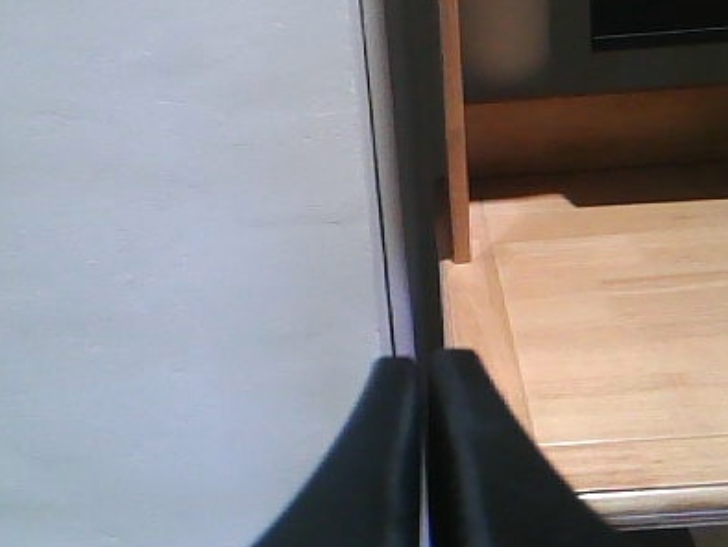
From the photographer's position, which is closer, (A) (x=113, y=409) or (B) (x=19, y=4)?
(B) (x=19, y=4)

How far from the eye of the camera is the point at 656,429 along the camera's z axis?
51.7 cm

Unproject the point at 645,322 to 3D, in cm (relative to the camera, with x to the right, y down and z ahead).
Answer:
(19.5, 3.4, 62.8)

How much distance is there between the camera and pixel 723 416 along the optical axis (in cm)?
52.2

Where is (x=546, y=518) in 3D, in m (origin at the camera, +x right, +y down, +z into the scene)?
(0.016, 0.021, 0.080)

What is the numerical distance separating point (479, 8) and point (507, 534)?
89.1 cm

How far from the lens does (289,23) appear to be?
0.676 metres

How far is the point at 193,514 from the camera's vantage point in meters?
0.869

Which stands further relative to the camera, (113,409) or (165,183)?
(113,409)

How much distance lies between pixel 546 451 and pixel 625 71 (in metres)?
0.543

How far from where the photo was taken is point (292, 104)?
0.702 m

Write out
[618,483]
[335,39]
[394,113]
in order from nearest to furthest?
[618,483] < [335,39] < [394,113]

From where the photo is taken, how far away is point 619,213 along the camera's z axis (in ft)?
2.675

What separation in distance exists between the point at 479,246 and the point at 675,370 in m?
0.249

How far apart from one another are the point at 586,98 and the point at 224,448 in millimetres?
485

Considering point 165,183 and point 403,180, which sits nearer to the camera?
point 165,183

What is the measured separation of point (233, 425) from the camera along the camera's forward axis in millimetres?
828

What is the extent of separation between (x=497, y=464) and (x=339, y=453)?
1.6 cm

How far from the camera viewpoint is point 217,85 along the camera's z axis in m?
0.700

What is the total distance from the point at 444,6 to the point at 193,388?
39.1cm

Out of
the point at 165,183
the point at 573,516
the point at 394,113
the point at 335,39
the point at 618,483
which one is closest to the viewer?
the point at 573,516

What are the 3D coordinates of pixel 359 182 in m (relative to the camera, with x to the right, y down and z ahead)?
(-0.003, -0.073, 0.724)

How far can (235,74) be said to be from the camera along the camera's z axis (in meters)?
0.695
